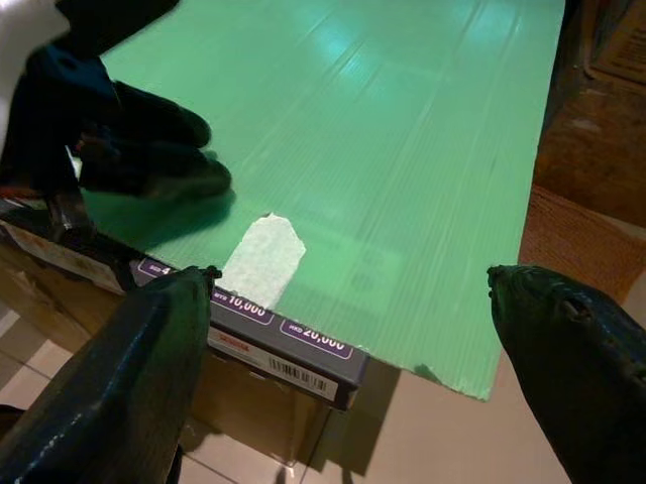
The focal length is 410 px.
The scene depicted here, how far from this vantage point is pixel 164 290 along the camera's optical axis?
78 millimetres

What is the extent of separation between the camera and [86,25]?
12.1cm

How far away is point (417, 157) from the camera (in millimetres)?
276

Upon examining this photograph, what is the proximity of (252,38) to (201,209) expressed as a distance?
0.688 feet

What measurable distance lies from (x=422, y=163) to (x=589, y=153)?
80.2 centimetres

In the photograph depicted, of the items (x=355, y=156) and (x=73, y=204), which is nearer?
(x=73, y=204)

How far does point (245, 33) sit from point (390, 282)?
283 mm

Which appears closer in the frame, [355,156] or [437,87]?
[355,156]

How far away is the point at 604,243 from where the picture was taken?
35.86 inches

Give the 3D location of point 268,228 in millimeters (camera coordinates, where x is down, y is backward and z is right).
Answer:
(-6, -227, -30)

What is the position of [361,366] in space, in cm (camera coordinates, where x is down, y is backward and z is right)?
(5.7, -18.3, 1.8)

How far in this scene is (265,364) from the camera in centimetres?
20.7

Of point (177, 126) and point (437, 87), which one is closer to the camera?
point (177, 126)

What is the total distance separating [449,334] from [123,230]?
0.583 ft

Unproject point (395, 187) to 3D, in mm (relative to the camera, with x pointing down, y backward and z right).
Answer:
(-33, -256, 46)

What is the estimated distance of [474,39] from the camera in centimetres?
39.1

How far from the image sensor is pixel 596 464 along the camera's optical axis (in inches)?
2.61

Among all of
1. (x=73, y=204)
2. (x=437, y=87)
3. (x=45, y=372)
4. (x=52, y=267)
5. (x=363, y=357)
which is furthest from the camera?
(x=45, y=372)

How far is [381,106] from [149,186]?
0.651ft

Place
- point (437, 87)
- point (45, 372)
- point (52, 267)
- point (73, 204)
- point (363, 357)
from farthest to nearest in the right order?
point (45, 372)
point (437, 87)
point (52, 267)
point (363, 357)
point (73, 204)

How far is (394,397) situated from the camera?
0.760 m

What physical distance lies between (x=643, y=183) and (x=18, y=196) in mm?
1087

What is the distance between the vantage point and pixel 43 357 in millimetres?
759
